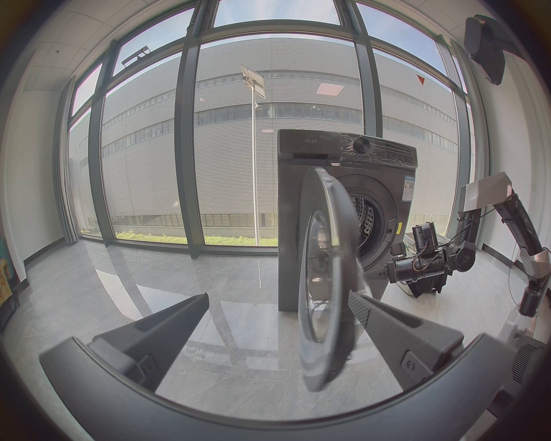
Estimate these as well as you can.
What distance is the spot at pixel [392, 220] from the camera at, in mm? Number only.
540
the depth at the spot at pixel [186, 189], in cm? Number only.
105.4
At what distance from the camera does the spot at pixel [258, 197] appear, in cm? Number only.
118.8
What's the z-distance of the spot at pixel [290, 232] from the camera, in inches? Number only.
22.0
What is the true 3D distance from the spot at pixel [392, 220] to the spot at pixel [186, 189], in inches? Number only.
52.3
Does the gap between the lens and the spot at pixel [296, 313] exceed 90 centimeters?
No.
